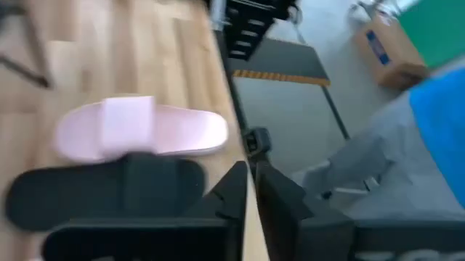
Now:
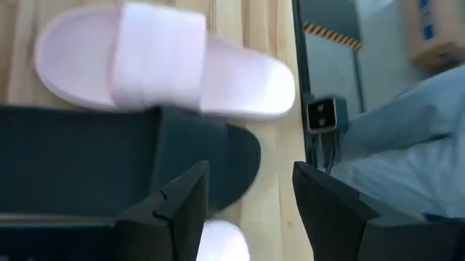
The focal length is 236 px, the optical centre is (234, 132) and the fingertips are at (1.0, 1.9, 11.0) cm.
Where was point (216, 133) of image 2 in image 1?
[167, 166]
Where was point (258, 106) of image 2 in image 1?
[198, 144]
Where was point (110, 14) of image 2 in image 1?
[95, 106]
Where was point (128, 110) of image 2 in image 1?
[109, 160]
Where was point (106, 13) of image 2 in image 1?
[93, 106]
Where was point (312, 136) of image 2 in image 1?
[253, 158]
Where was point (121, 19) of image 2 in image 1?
[103, 108]
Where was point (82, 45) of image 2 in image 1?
[81, 127]
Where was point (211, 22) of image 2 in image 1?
[166, 97]
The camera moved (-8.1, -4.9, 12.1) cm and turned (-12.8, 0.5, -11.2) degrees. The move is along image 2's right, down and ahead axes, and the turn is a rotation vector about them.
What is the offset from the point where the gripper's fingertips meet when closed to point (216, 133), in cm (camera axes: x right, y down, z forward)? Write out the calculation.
Same point in image 1: (167, 166)
Lens distortion: small
Without the rotation = (167, 166) rotated by (12.8, -0.5, 11.2) degrees = (165, 99)
Disparity in x = 165 - 216 = -51 px
Pixels from centre = 165 - 234 = -69 px
Depth = (focal length * move right - pixels from centre * move ahead) / disparity = (236 * (-8.1) - (-69) * 12.1) / (-51) = (-1911.6 - (-834.9)) / (-51) = -1076.7 / (-51) = 21.1 cm
Right of the camera = (x - centre x) * depth / focal length = (216 - 234) * 21.1 / 236 = -1.6 cm
Down from the camera = (y - centre y) * depth / focal length = (133 - 132) * 21.1 / 236 = 0.1 cm
From the fingertips = (right, down, depth) - fingertips = (-1.6, 0.1, 21.1) - (1.0, 1.9, 11.0) = (-2.6, -1.8, 10.1) cm
Between the fingers? no
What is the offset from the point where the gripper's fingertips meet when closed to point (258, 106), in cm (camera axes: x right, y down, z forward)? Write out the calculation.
Same point in image 1: (198, 144)
Lens distortion: small
Without the rotation = (198, 144) rotated by (12.8, -0.5, 11.2) degrees = (199, 84)
Disparity in x = 199 - 258 = -59 px
Pixels from centre = 199 - 234 = -35 px
Depth = (focal length * move right - pixels from centre * move ahead) / disparity = (236 * (-8.1) - (-35) * 12.1) / (-59) = (-1911.6 - (-423.5)) / (-59) = -1488.1 / (-59) = 25.2 cm
Right of the camera = (x - centre x) * depth / focal length = (258 - 234) * 25.2 / 236 = 2.6 cm
Down from the camera = (y - centre y) * depth / focal length = (106 - 132) * 25.2 / 236 = -2.8 cm
From the fingertips = (right, down, depth) - fingertips = (2.6, -2.8, 25.2) - (1.0, 1.9, 11.0) = (1.6, -4.7, 14.2) cm
Between the fingers? no
